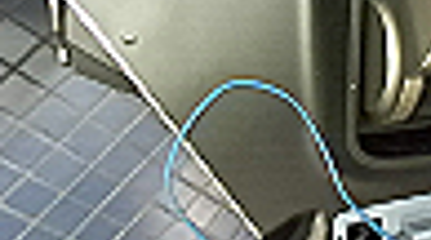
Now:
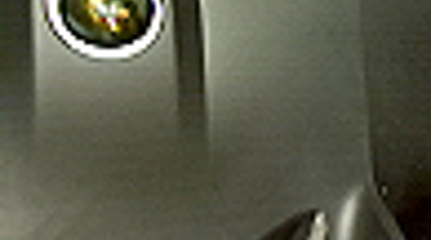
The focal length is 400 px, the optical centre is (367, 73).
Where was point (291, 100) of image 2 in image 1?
out of view
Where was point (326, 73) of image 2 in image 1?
out of view
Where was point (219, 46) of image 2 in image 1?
out of view
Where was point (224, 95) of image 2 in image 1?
out of view
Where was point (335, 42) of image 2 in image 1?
out of view
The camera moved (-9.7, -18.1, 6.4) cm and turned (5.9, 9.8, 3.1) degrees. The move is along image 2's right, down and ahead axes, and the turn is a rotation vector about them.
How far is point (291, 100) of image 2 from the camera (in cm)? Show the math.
Same point in image 1: out of view, so can't triangulate
Estimated depth ≈ 28.8 cm
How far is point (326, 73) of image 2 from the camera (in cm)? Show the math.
Same point in image 1: out of view, so can't triangulate
Estimated depth ≈ 30.7 cm
